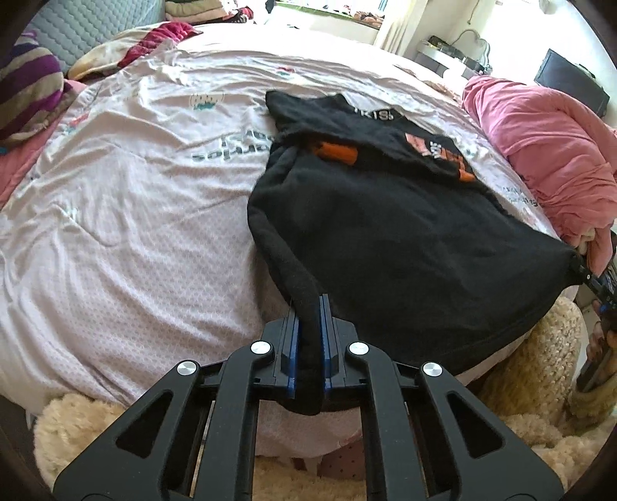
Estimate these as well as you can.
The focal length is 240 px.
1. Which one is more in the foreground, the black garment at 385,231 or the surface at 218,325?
The surface at 218,325 is nearer.
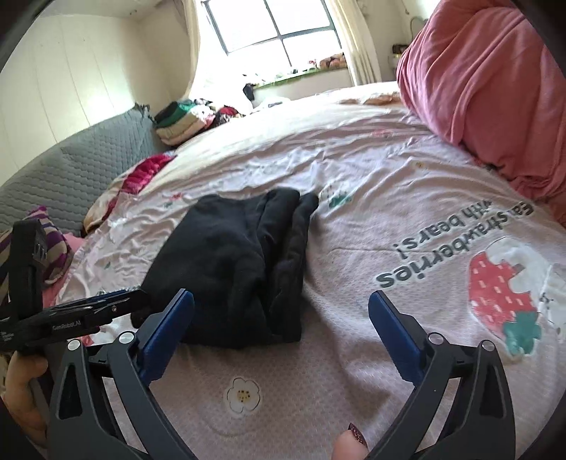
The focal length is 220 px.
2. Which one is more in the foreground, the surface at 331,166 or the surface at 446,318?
The surface at 446,318 is nearer.
